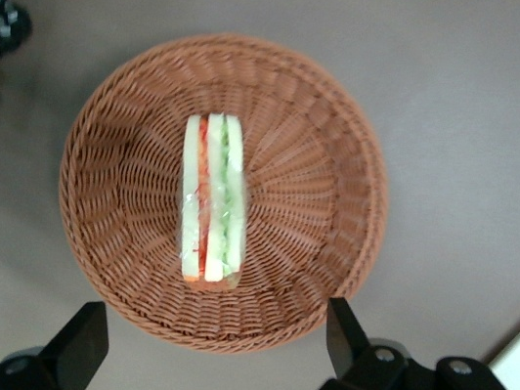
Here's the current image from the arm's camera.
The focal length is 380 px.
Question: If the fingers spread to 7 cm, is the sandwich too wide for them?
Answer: no

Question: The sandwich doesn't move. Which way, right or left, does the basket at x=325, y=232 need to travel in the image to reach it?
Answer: left

